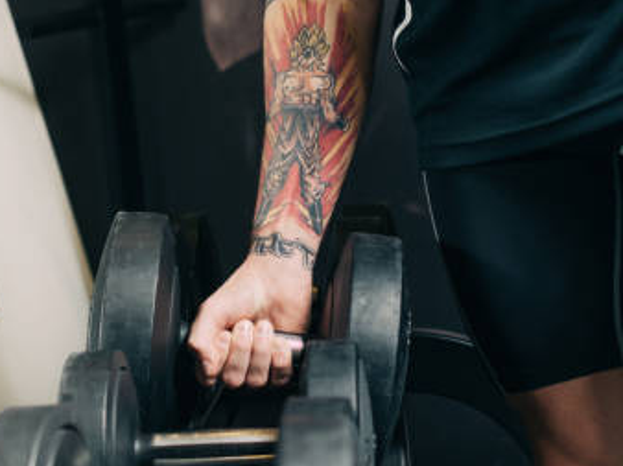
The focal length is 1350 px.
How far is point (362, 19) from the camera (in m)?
1.290
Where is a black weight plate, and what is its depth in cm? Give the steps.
Pixel: (373, 321)
Endpoints: (362, 234), (378, 459)
Apparent size = sqrt((378 - 362)**2 + (459 - 234)**2) = 226 px
True size ~ 18.3 cm
Distance = focal length * true size / apparent size = 1350 * 18.3 / 226 = 109.3 cm
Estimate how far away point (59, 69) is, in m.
1.722
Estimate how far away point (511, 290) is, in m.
1.123
